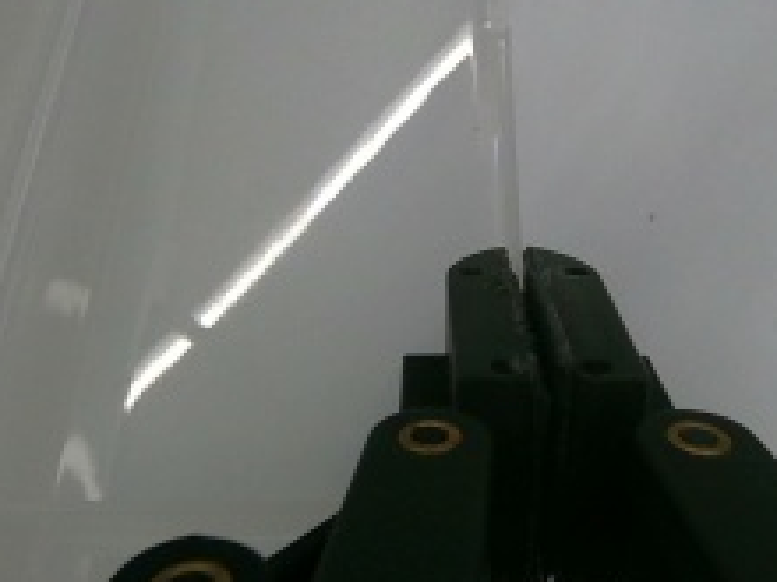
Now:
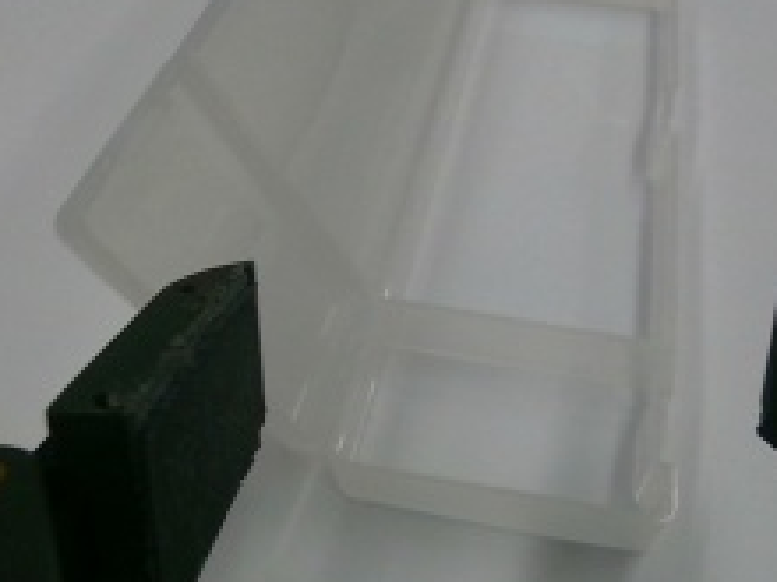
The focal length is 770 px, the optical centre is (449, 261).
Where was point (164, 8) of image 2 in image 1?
out of view
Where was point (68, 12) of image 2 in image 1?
out of view
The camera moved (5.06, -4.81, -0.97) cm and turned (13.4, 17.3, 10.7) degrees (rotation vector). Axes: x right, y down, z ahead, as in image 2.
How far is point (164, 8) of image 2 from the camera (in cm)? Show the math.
Same point in image 1: out of view, so can't triangulate
Estimated depth ≈ 29.9 cm
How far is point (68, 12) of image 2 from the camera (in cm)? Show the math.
Same point in image 1: out of view, so can't triangulate
Estimated depth ≈ 29.8 cm
